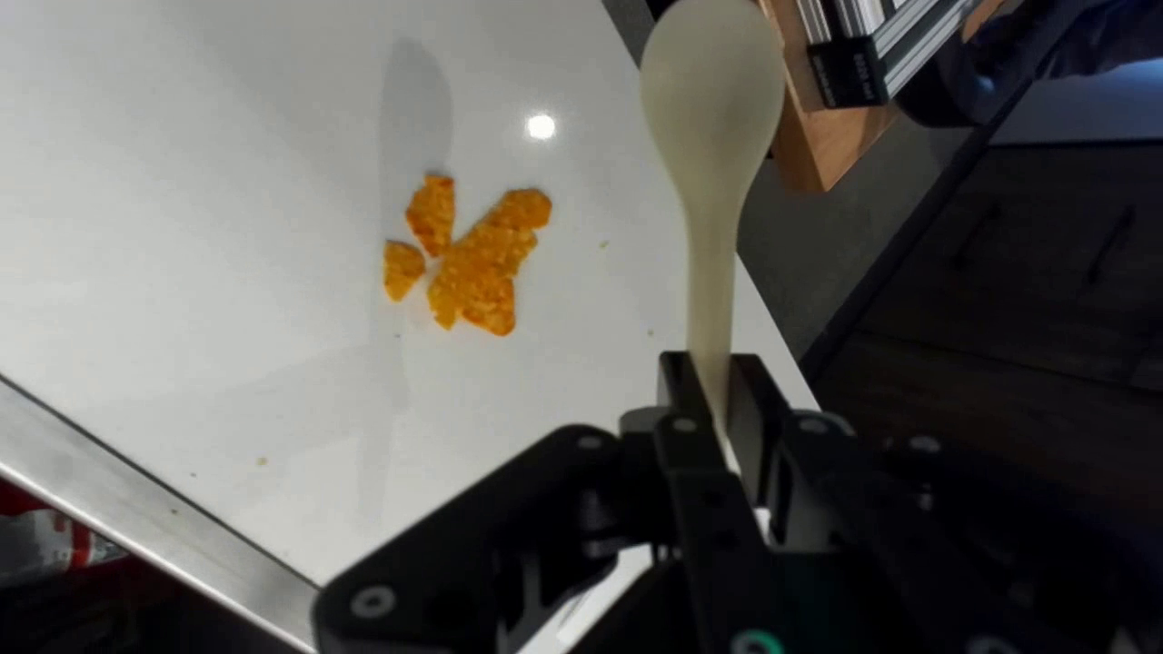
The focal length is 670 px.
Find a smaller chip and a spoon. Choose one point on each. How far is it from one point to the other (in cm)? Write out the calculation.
Smaller chip: at (402, 255), depth ≈ 20.9 cm
Spoon: at (712, 60), depth ≈ 17.1 cm
Gap in the image plane ≈ 10.1 cm
Depth gap = 20.9 − 17.1 = 3.8 cm
Distance = √(gap in the image plane² + depth gap²) = √(10.1² + 3.8²) = 10.8 cm
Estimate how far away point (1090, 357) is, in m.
1.293
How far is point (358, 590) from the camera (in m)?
0.085
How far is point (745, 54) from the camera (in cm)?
17.1
